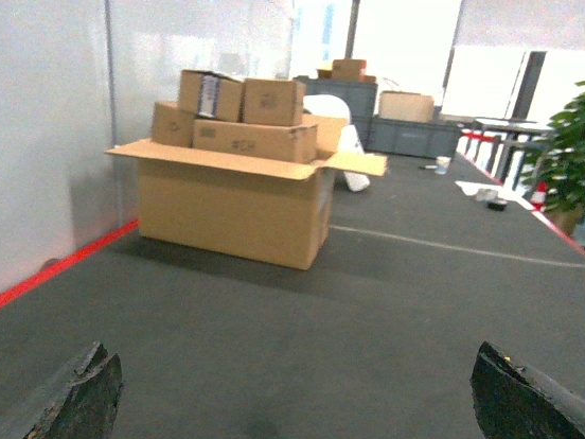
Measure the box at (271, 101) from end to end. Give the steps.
True size ≈ 12.8 cm
Endpoints: (245, 100), (301, 104)
Apparent size = √((301 − 245)² + (104 − 100)²) = 56 px
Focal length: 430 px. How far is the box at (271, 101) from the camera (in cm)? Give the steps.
Distance = focal length × true size ÷ apparent size = 430 × 12.8 ÷ 56 = 98.3 cm
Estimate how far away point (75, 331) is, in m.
0.733
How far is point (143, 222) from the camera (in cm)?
112.6
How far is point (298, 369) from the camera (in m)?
0.679
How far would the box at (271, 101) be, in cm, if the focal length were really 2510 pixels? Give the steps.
Distance = focal length × true size ÷ apparent size = 2510 × 12.8 ÷ 56 = 573.7 cm
